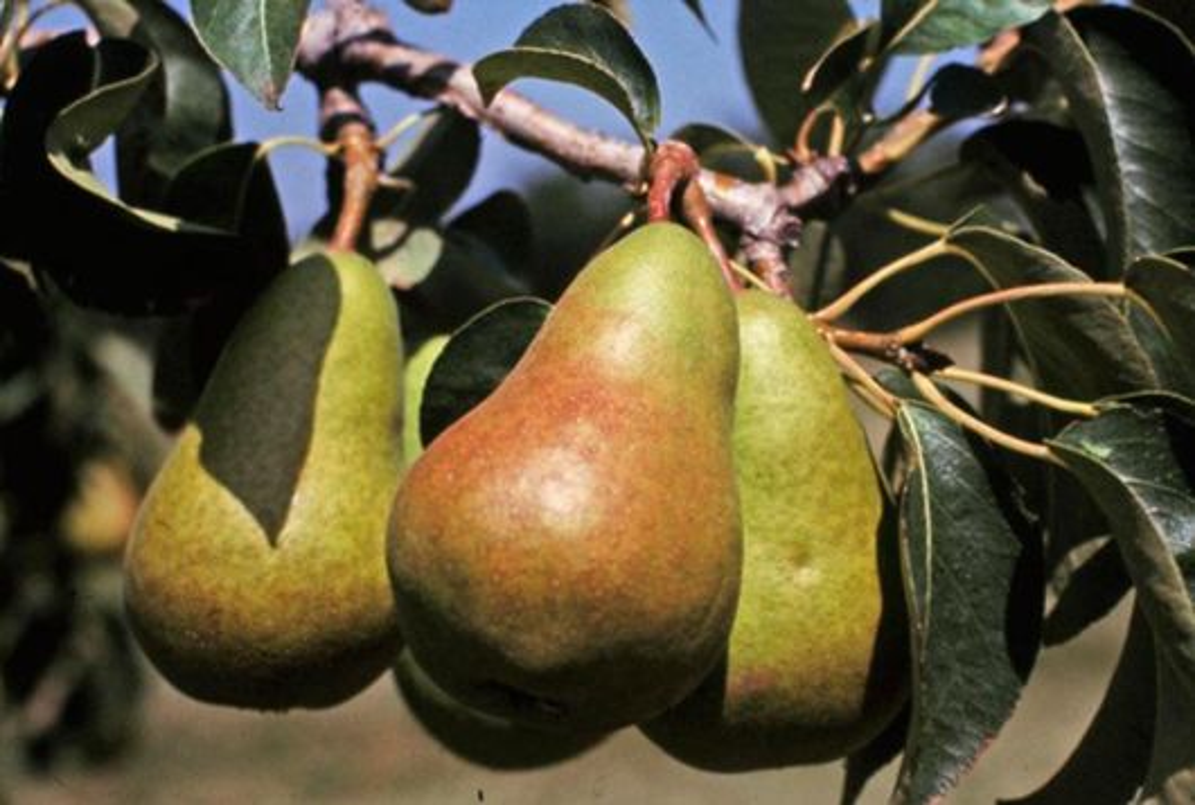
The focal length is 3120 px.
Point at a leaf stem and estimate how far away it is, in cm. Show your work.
Location: (1006, 298)
Edges: (896, 332), (1119, 282)
Size in the image = √((1119 − 896)² + (332 − 282)²) = 229 px
True size ≈ 4.8 cm
Distance from the camera = focal length × true size ÷ size in the image = 3120 × 4.8 ÷ 229 = 65.4 cm
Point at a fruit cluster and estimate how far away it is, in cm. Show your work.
Location: (533, 522)
Edges: (147, 501), (884, 542)
Size in the image = √((884 − 147)² + (542 − 501)²) = 738 px
True size ≈ 14.3 cm
Distance from the camera = focal length × true size ÷ size in the image = 3120 × 14.3 ÷ 738 = 60.5 cm
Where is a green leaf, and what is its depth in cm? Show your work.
Location: (1063, 321)
Edges: (966, 226), (1128, 391)
Size in the image = √((1128 − 966)² + (391 − 226)²) = 231 px
True size ≈ 4.8 cm
Distance from the camera = focal length × true size ÷ size in the image = 3120 × 4.8 ÷ 231 = 64.8 cm
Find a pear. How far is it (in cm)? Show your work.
Location: (587, 503)
Edges: (510, 715), (682, 228)
Size in the image = √((682 − 510)² + (715 − 228)²) = 516 px
True size ≈ 9.4 cm
Distance from the camera = focal length × true size ÷ size in the image = 3120 × 9.4 ÷ 516 = 56.8 cm
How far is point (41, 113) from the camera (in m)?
0.66
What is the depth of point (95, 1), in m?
0.76
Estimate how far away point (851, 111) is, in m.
0.73
